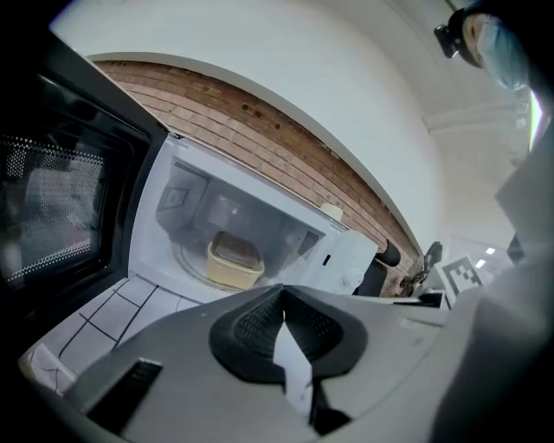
The container at (235,262): more than 6 inches from the lens or not? (Y/N)
=> Y.
How far does the round turntable at (187,264) lie from the point of view of this shot? Roughly is fine.
=> Its depth is about 8 inches.
Estimate the distance between the camera and point (309,297). Roughly is fine.
=> It's 3 inches away.
